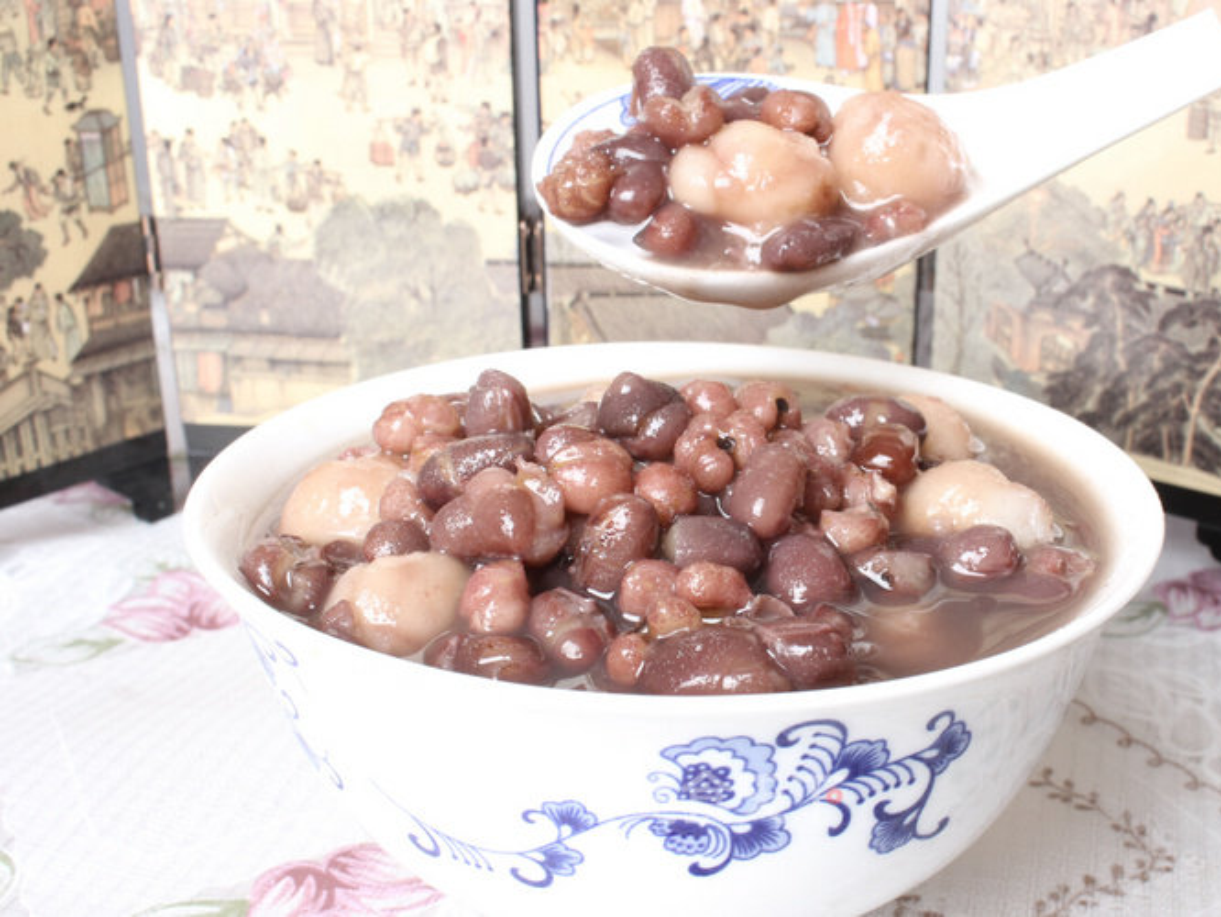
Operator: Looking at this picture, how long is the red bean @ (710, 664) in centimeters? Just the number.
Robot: 1.4
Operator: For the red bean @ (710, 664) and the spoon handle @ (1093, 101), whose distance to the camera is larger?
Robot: spoon handle
